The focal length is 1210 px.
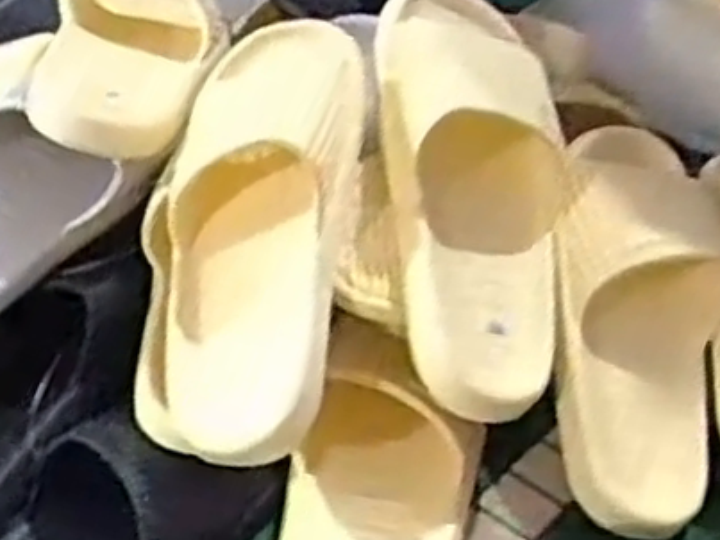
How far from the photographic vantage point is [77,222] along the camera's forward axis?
70.1 centimetres

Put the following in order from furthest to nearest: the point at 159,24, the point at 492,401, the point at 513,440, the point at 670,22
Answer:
the point at 670,22
the point at 159,24
the point at 513,440
the point at 492,401

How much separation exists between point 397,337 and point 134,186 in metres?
0.18

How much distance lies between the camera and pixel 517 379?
0.63 m

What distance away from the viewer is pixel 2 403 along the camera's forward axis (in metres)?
0.71

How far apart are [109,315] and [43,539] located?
0.477ft

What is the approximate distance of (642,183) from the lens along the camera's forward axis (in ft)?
2.27

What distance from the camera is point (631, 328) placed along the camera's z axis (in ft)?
2.18

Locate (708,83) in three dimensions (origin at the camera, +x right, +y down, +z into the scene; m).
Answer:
(0.266, -0.143, 0.936)

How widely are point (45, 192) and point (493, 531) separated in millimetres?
331

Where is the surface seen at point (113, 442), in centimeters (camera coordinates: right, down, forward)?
(-13.2, 9.2, 63.8)

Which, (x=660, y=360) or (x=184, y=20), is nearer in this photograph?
(x=660, y=360)

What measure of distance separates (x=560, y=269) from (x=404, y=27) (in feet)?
0.52

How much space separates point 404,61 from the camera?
2.150 feet

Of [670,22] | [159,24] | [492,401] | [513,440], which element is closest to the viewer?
[492,401]

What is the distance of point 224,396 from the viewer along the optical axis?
2.016 ft

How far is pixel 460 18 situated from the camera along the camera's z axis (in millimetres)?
673

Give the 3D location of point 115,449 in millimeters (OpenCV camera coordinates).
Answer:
(-130, 96, 636)

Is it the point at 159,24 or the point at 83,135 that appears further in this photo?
the point at 159,24

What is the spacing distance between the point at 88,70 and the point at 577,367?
13.59 inches

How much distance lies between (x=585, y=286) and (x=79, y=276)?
0.950 ft

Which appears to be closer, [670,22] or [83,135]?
[83,135]

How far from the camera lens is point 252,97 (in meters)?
0.67
